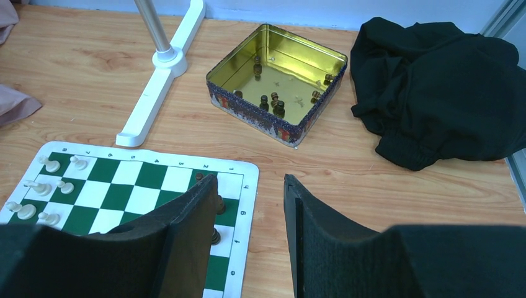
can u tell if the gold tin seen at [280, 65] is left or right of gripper Right.
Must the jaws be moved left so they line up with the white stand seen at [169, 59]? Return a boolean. True
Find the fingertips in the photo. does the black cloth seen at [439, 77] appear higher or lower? Higher.
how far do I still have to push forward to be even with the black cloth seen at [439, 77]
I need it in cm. Around 20.0 centimeters.
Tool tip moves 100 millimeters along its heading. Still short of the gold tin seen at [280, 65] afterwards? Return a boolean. True
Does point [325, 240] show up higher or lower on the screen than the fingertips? Lower.
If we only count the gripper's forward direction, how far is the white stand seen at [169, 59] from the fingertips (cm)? Around 33.3 centimeters.
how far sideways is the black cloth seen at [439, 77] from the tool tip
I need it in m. Right: 0.229 meters.
